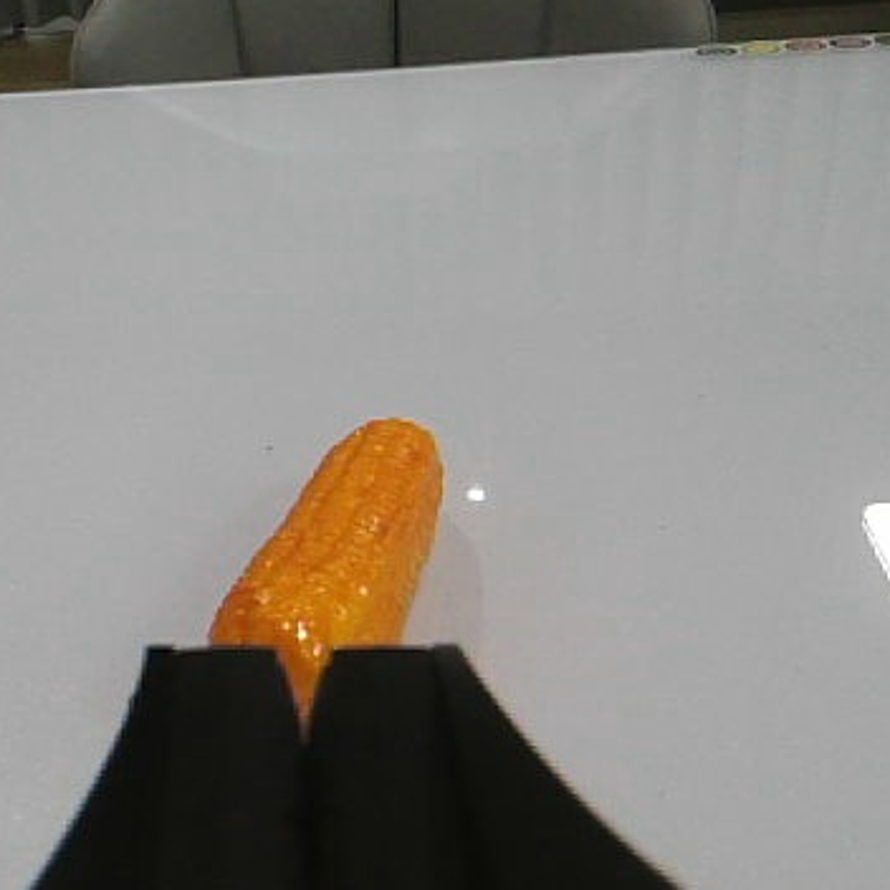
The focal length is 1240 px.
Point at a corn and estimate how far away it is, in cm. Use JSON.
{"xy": [329, 585], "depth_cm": 31.9}
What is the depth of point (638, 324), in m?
0.515
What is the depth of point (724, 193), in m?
0.626
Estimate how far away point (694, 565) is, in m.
0.385
